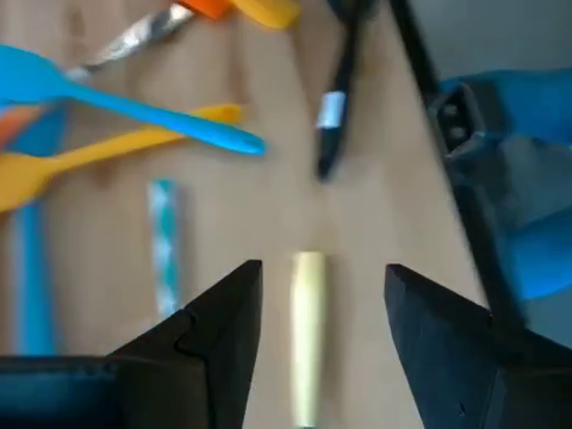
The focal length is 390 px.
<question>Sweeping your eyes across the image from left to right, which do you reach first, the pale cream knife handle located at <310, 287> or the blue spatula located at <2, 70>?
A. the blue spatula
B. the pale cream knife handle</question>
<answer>A</answer>
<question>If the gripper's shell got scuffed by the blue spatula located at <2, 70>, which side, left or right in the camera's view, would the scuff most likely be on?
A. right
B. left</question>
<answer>B</answer>
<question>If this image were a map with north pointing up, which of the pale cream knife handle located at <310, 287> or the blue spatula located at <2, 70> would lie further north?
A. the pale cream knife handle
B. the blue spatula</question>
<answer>B</answer>
